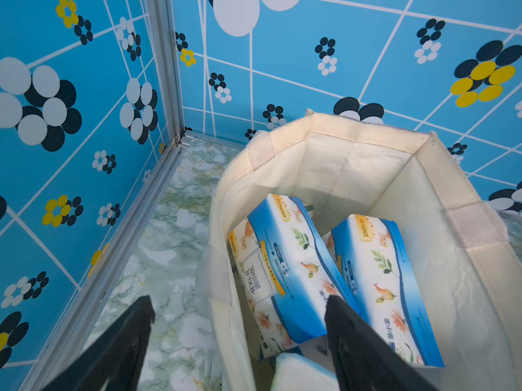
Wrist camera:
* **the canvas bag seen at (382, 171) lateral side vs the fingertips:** right
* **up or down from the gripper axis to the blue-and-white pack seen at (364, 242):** down
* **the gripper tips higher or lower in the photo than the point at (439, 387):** higher
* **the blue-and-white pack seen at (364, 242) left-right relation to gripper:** right
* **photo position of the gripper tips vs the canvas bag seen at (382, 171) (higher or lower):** lower
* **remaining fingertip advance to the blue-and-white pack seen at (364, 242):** 12.8 centimeters
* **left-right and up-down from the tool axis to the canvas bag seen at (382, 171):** right by 20.8 centimeters / down by 3.8 centimeters
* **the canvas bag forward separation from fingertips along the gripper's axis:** 22.1 centimeters
